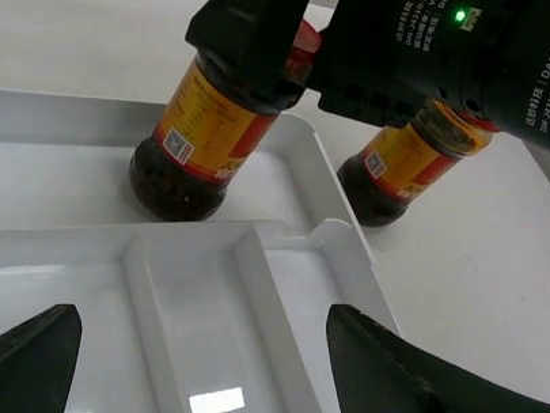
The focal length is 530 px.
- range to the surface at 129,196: 35.1cm
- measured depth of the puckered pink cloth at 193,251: not in frame
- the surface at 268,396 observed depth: 31.4cm
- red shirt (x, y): red shirt not visible
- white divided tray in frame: yes
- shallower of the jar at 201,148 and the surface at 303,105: the jar at 201,148
